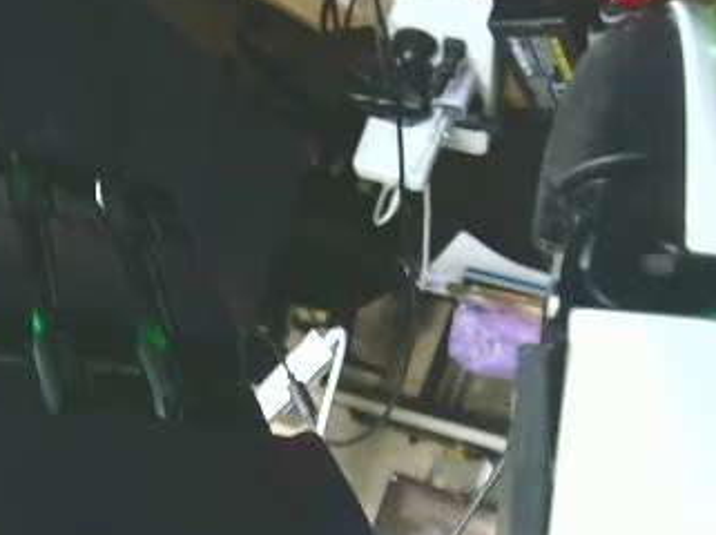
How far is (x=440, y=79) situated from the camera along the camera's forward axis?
62.1cm

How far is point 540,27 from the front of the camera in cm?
52.4

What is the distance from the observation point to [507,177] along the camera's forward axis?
758 mm

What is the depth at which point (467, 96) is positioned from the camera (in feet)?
2.100

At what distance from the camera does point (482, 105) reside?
67.7cm

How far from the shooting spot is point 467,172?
0.783m

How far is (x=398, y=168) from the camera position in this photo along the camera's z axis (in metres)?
0.714

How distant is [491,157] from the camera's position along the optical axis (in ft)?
2.505
